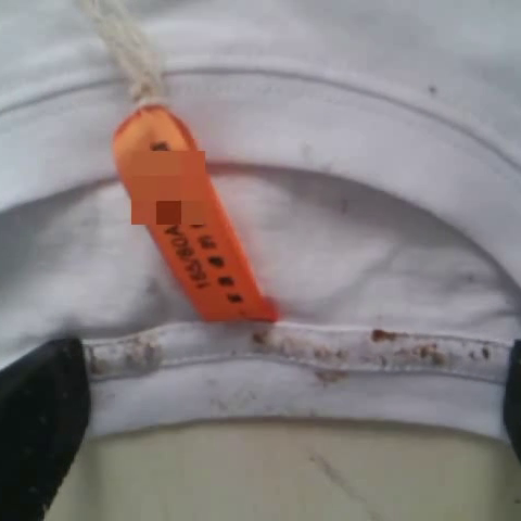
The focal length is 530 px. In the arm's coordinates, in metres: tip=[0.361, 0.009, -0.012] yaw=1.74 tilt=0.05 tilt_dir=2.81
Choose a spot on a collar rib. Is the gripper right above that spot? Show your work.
Collar rib: pixel (308, 358)
Spot straight below the gripper: (302, 378)
Gap right in the picture ~ 0.002 m
Gap up in the picture ~ 0.009 m
Picture right, in the arm's axes = (cos(yaw), sin(yaw)) = (cos(1.74), sin(1.74)) = (-0.168, 0.986)
Picture up, in the arm's axes = (-sin(yaw), cos(yaw)) = (-0.986, -0.168)
Move = gap right * picture right + gap up * picture up = 0.002 * (-0.168, 0.986) + 0.009 * (-0.986, -0.168) = (-0.009, 0.000) m
New position = tip + move = (0.361, 0.009) + (-0.009, 0.000) = (0.352, 0.009) m
Length of the move = sqrt((-0.009)**2 + 0.000**2) = 0.009 m
Lined up (within 0.02 m)? 0.009 < 0.02, so yes
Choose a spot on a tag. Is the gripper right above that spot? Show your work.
Tag: pixel (188, 227)
Spot straight below the gripper: (302, 378)
Gap right in the picture ~ -0.020 m
Gap up in the picture ~ 0.040 m
Picture right, in the arm's axes = (cos(yaw), sin(yaw)) = (cos(1.74), sin(1.74)) = (-0.168, 0.986)
Picture up, in the arm's axes = (-sin(yaw), cos(yaw)) = (-0.986, -0.168)
Move = gap right * picture right + gap up * picture up = -0.020 * (-0.168, 0.986) + 0.040 * (-0.986, -0.168) = (-0.036, -0.026) m
New position = tip + move = (0.361, 0.009) + (-0.036, -0.026) = (0.325, -0.017) m
Length of the move = sqrt((-0.036)**2 + (-0.026)**2) = 0.044 m
Lined up (within 0.02 m)? 0.044 >= 0.02, so no
